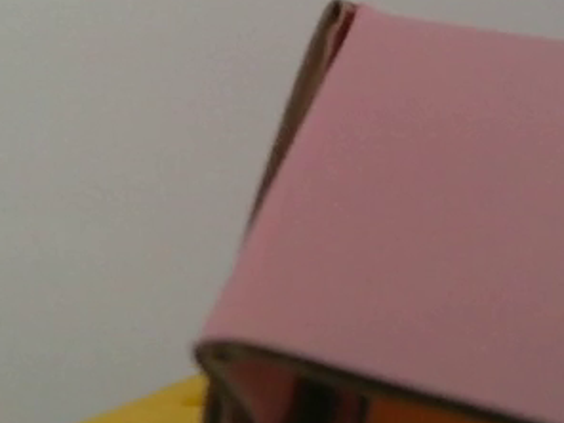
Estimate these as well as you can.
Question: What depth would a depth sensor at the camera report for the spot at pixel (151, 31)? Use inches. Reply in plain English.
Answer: 15 inches from the camera.

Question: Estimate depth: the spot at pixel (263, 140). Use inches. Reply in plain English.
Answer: I'd say 14 inches.

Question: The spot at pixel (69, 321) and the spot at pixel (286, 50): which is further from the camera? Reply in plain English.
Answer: The spot at pixel (286, 50) sits farther back.

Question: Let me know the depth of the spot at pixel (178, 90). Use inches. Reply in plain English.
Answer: I'd estimate 15 inches.

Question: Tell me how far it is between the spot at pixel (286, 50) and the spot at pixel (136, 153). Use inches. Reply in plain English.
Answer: Just about 4 inches.

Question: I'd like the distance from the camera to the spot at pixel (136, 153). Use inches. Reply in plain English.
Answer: About 14 inches from the camera.

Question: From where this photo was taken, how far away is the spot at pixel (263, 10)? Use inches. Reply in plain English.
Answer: The depth is 15 inches.

